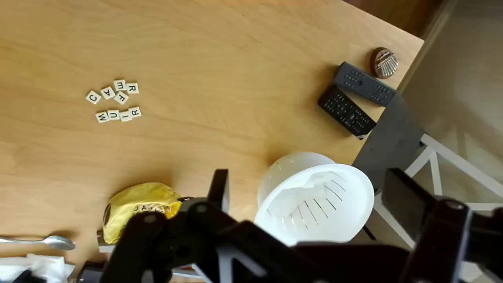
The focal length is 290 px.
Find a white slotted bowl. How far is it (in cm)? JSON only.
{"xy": [337, 220], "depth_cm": 67.3}
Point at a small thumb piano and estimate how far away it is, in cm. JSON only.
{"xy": [384, 63], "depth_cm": 59.7}
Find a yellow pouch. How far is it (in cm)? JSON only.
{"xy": [136, 193], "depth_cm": 60.9}
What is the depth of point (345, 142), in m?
0.712
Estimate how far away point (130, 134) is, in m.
0.576
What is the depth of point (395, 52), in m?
0.617
